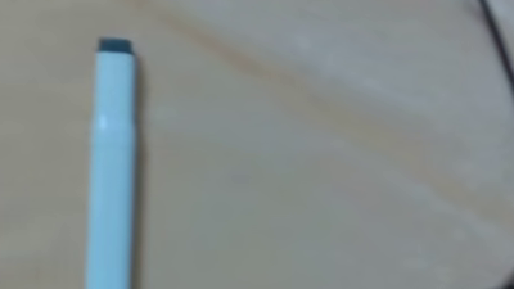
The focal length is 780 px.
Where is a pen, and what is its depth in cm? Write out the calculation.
Location: (108, 263)
Endpoints: (86, 259), (131, 261)
Size in the image = √((131 - 86)² + (261 - 259)²) = 45 px
Real size ≈ 1.5 cm
Distance from the camera = focal length · real size / size in the image = 780 · 1.5 / 45 = 26.0 cm
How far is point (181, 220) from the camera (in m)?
0.275
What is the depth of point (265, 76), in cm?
27.4
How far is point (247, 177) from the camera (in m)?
0.275
